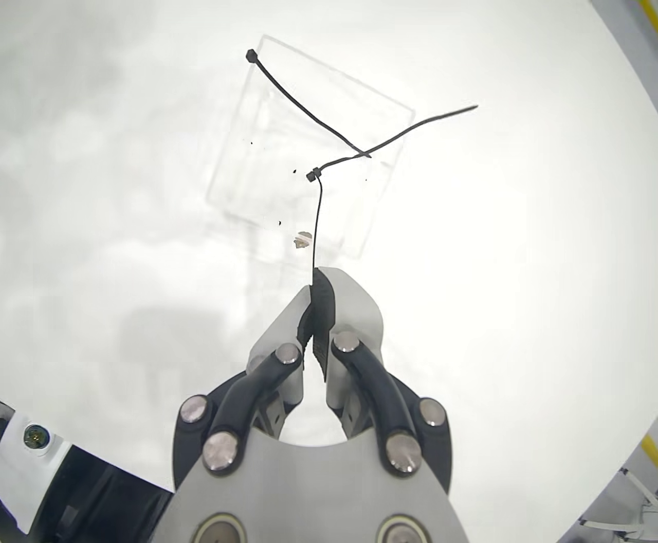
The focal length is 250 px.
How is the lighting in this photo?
It is bright, with the white surface looking nearly washed out in places.
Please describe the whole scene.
A grey and black two-fingered gripper reaches in from the bottom over a white surface. Two thin black strips that look like cable ties lie across a clear, square-shaped piece, and one of them runs into the gripper's fingertips. A few dark specks and a small brownish scrap are nearby, and bits of other equipment show in the corners.
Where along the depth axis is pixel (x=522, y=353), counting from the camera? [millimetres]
234 mm
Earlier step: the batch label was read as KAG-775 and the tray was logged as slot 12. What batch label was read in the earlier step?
The batch label was KAG-775.
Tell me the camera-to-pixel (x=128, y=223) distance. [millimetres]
168 mm
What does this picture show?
A robot gripper is holding the end of a thin black strip that looks like a cable tie, above a white surface with a clear square piece on it.
